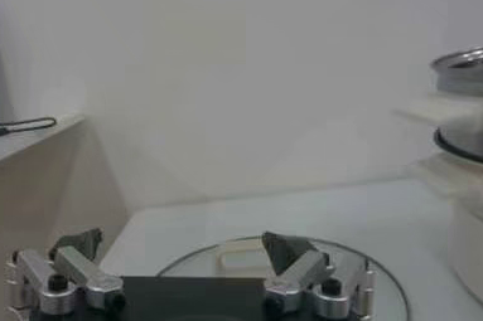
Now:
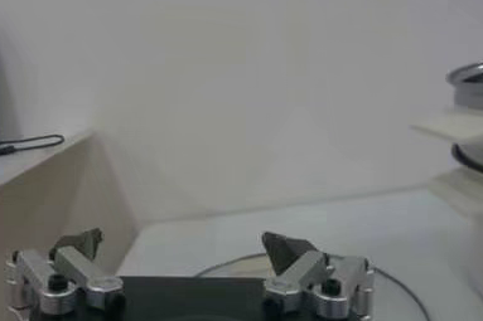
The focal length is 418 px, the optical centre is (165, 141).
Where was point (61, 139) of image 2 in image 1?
[53, 121]
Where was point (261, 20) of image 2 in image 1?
[256, 7]
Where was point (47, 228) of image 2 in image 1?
[40, 211]
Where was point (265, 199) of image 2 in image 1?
[256, 185]
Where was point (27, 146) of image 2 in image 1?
[19, 128]
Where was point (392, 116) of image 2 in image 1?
[383, 105]
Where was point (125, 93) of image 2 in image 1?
[119, 78]
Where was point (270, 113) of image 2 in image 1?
[262, 100]
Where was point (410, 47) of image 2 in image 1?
[402, 36]
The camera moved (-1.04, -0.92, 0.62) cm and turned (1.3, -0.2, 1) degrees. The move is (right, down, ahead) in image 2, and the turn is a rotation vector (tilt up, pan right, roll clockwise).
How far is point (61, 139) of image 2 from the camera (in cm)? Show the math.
Same point in image 1: (53, 121)
Lens distortion: small
Corrected for the turn = (53, 121) rotated by (-1.3, 0.2, -1) degrees = (54, 132)
Disparity in x = 54 − 61 = -7 px, too small to triangulate
Depth by eye ≈ 64.4 cm
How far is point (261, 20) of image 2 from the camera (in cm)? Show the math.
Same point in image 1: (256, 7)
Lens distortion: small
Corrected for the turn = (256, 7) rotated by (-1.3, 0.2, -1) degrees = (255, 16)
Disparity in x = 255 − 261 = -6 px, too small to triangulate
Depth by eye ≈ 70.0 cm
